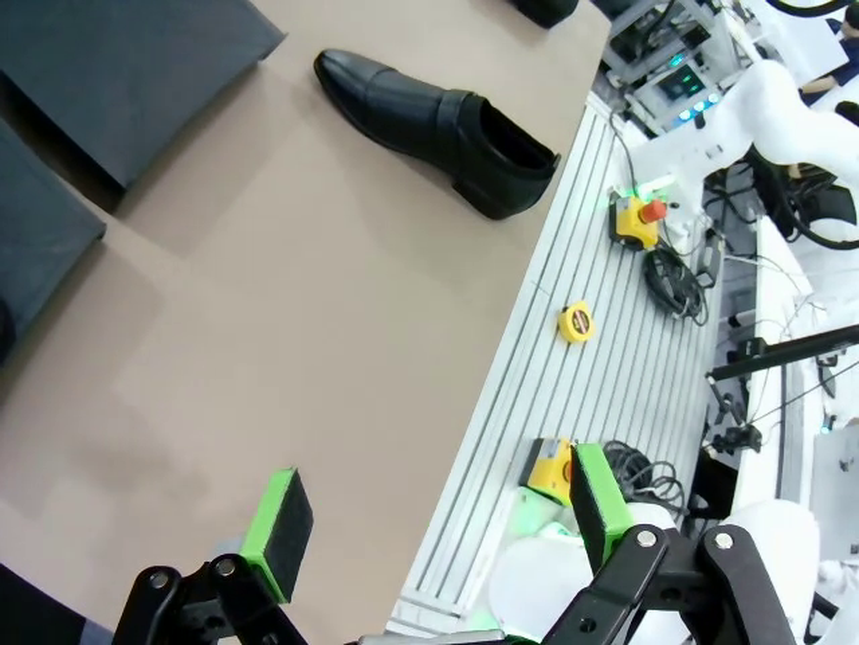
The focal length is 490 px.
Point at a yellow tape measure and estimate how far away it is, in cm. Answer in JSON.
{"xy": [577, 324], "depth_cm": 73.2}
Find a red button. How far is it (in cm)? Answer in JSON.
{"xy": [658, 210], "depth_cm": 78.3}
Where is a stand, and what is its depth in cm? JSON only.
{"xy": [122, 61], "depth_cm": 28.4}
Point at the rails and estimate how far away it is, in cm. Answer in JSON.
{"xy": [537, 405], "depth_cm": 68.8}
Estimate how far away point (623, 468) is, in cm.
72.1
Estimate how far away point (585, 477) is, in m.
0.12
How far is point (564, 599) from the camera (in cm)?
48.1
